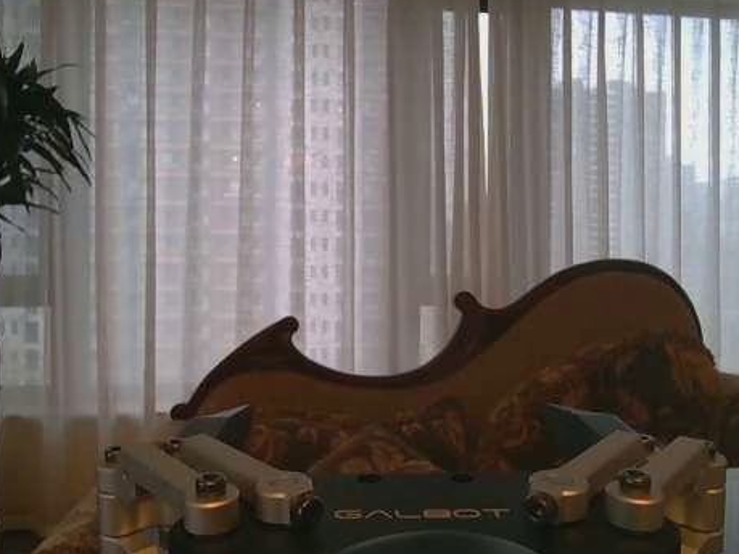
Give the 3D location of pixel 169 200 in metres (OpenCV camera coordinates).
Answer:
(-0.787, -0.302, 2.488)

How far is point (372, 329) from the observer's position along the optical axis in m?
2.60

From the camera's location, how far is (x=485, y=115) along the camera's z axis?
8.788 feet

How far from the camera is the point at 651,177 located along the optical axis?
2.78 meters

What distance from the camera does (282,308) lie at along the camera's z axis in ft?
8.30

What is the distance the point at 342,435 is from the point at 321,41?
162.6cm

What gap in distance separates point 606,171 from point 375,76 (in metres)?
1.08

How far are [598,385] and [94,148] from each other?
201.2cm

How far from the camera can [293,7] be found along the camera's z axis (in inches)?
100.22

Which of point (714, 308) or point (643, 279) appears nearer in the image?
point (643, 279)

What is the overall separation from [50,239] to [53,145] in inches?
23.70

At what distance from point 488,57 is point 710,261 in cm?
133.4

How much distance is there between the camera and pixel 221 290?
251.6 centimetres

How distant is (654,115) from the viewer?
2.78 meters

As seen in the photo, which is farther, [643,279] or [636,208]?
[636,208]

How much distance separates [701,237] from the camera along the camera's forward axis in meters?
2.80

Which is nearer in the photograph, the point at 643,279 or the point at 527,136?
the point at 643,279

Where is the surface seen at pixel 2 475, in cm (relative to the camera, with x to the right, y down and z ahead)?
(-142.2, 77.0, 243.5)

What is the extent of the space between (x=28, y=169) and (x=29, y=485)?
125.6 centimetres

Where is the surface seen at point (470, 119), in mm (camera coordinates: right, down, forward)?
(425, -661, 2664)

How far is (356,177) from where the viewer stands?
101.83 inches
